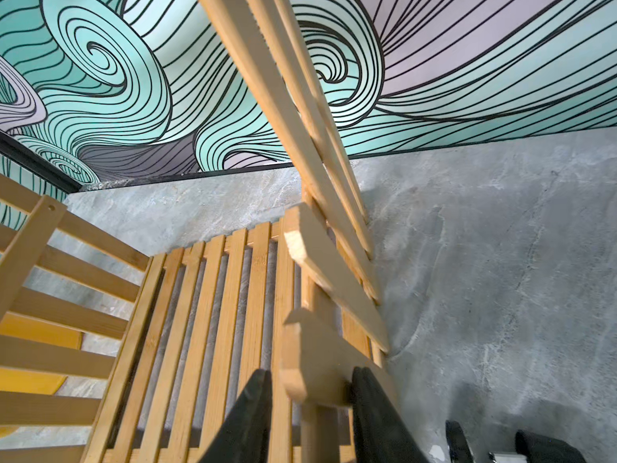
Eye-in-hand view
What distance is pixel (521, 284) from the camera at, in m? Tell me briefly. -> In this image, the depth of pixel (521, 284) is roughly 0.198 metres.
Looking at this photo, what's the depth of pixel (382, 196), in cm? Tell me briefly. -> Measured from the camera, pixel (382, 196) is 28.3 centimetres away.
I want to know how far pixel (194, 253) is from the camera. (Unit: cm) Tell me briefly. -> Relative to the camera, pixel (194, 253) sits at a depth of 31.6 centimetres.
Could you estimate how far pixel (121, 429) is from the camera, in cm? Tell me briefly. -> The distance between the lens and pixel (121, 429) is 24.0 centimetres.
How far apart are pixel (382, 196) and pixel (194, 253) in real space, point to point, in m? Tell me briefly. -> Between pixel (382, 196) and pixel (194, 253), the distance is 0.223 metres.
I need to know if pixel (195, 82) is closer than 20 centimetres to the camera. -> No.
